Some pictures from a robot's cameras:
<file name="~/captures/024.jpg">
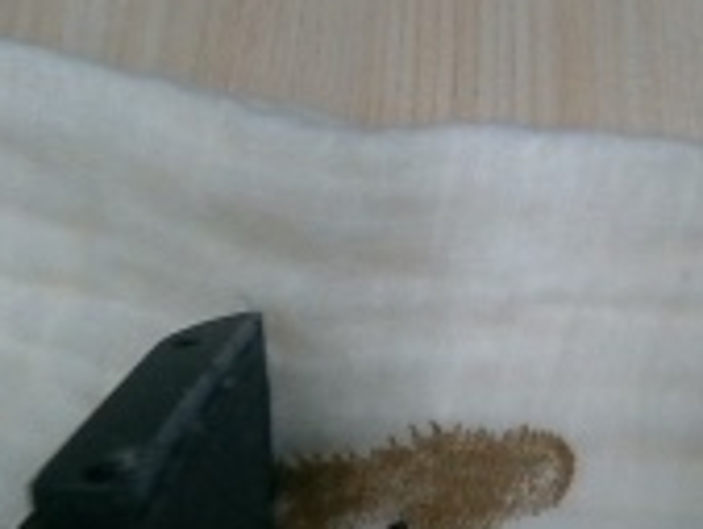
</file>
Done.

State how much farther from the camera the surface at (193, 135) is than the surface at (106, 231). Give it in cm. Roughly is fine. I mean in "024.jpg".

~2cm

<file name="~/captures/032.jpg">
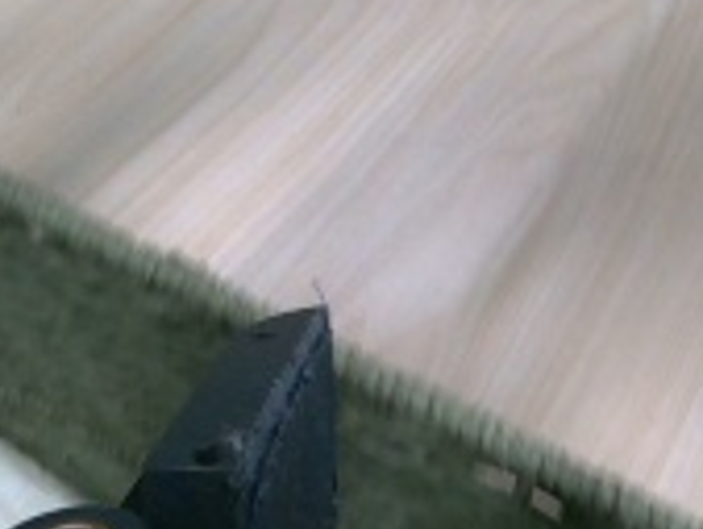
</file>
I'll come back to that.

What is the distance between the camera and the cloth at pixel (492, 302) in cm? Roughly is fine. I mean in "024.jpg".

~10cm

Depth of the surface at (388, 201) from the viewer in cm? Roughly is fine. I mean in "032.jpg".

~34cm

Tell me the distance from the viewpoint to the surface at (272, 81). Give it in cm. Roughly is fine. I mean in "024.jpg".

~14cm

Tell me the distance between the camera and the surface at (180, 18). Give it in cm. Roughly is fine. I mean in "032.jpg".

~40cm

